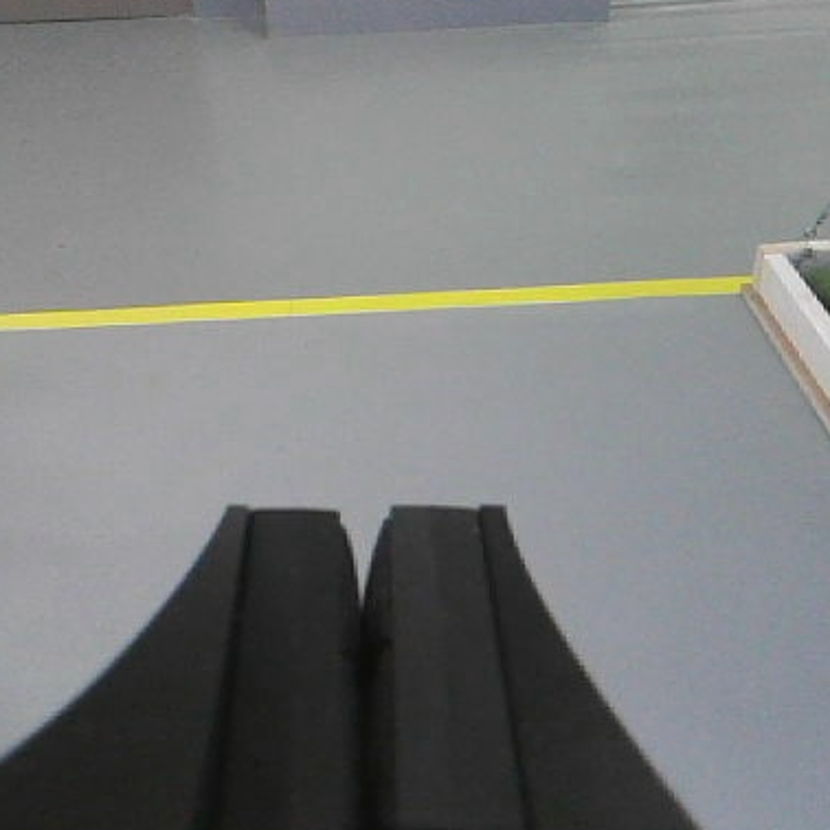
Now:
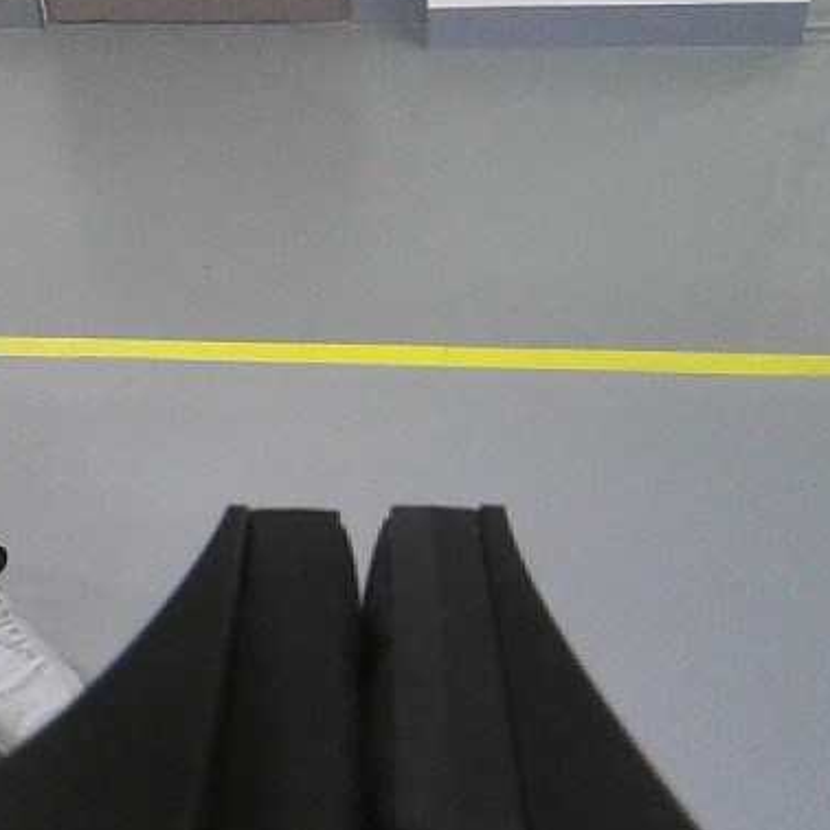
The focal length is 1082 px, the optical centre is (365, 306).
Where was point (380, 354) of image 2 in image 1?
[231, 310]
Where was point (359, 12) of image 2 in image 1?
[199, 5]
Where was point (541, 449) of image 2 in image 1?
[378, 378]
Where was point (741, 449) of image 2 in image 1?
[552, 363]
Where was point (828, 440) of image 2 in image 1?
[627, 350]
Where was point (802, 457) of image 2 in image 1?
[604, 366]
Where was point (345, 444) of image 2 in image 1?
[200, 389]
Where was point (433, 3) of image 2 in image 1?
out of view
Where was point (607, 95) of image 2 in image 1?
[435, 72]
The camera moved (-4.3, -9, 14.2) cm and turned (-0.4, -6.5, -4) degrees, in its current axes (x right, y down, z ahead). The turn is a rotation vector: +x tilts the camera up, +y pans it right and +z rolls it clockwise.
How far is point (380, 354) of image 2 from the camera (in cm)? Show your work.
Same point in image 1: (231, 310)
Lens distortion: small
Corrected for the turn = (231, 310) rotated by (0.4, 6.5, 4) degrees = (355, 297)
Shift in y = 297 − 354 = -57 px
Pixels from centre = 297 − 306 = -9 px
Depth = (focal length × move down − pixels from centre × move ahead) ÷ shift = (1082 × (-9) − (-9) × 14.2) ÷ (-57) = (-9738 − (-127.8)) ÷ (-57) = -9610.2 ÷ (-57) = 168.6 cm
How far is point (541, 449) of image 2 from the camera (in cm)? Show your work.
Same point in image 1: (378, 378)
Lens distortion: small
Corrected for the turn = (378, 378) rotated by (0.4, 6.5, 4) degrees = (496, 376)
Shift in y = 376 − 449 = -73 px
Pixels from centre = 376 − 306 = 70 px
Depth = (focal length × move down − pixels from centre × move ahead) ÷ shift = (1082 × (-9) − 70 × 14.2) ÷ (-73) = (-9738 − 994) ÷ (-73) = -10732 ÷ (-73) = 147.0 cm
